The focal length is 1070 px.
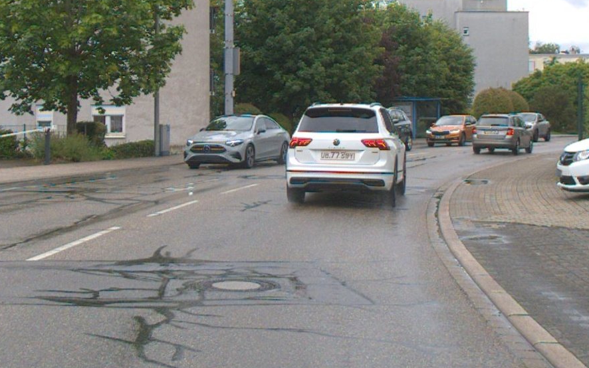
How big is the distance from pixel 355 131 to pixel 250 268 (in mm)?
6829

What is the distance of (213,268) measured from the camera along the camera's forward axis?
35.1 feet

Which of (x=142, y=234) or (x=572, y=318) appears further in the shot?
(x=142, y=234)

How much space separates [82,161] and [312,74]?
20.6 m

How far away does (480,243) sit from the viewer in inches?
519

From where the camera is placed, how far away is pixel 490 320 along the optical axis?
8.44 meters

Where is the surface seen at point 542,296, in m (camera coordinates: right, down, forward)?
(2.06, 0.89, 9.32)

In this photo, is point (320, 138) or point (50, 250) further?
point (320, 138)

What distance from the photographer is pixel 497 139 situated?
40.3 m

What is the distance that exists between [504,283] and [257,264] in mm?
2400

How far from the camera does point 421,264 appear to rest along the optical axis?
37.5 feet

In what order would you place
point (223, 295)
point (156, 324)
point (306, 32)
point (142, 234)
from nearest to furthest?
point (156, 324), point (223, 295), point (142, 234), point (306, 32)

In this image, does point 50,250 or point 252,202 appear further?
point 252,202

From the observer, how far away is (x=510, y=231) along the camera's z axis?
14284mm

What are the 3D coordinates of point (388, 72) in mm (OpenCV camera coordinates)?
(5324, -6038, 61585)

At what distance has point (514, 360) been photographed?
7.14 metres

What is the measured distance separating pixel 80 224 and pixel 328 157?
4630 mm

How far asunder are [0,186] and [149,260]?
12.1 meters

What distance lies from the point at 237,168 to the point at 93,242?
53.5 feet

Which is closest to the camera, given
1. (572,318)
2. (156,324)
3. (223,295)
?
(156,324)

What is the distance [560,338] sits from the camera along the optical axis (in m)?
7.69

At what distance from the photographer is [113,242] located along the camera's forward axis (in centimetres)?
1230

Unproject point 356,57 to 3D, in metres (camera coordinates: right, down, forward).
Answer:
(2.94, -5.72, 51.25)
